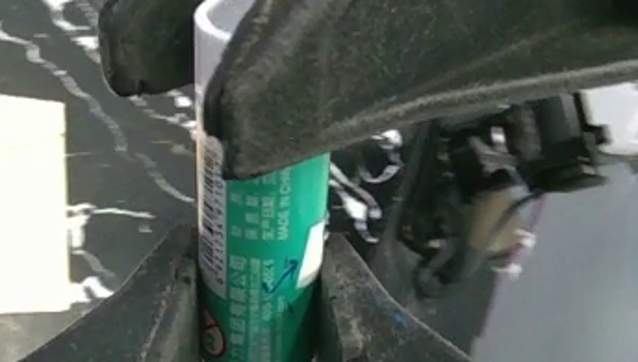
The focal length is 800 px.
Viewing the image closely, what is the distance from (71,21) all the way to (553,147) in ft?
1.121

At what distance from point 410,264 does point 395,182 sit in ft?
0.204

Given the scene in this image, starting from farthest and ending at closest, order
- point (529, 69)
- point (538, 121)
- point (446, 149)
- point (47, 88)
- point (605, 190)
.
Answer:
point (605, 190), point (446, 149), point (538, 121), point (47, 88), point (529, 69)

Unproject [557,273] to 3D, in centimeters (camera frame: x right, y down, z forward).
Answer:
(21.7, 8.4, 75.1)

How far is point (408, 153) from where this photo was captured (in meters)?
0.634

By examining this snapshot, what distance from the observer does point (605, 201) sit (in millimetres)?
856

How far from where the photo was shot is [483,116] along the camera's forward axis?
0.615m

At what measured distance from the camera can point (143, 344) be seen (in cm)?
8.9

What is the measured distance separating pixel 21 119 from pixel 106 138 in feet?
0.169

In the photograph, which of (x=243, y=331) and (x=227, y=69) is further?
(x=243, y=331)

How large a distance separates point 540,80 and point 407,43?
0.080 feet

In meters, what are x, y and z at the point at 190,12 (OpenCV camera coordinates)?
(-0.018, -0.023, 0.109)

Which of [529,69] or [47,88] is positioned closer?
[529,69]

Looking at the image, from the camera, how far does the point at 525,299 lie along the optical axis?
2.304ft

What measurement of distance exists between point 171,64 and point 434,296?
52.3 cm

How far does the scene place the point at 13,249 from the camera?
0.389 metres

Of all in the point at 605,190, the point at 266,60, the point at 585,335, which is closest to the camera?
the point at 266,60

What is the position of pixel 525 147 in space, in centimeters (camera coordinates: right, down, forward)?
(14.8, -2.5, 58.6)

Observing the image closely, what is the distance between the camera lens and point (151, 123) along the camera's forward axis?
468 mm

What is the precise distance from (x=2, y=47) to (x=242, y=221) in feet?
1.152

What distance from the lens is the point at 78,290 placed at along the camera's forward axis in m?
0.409

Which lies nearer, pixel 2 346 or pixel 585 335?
pixel 2 346

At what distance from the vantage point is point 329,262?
12.0 cm
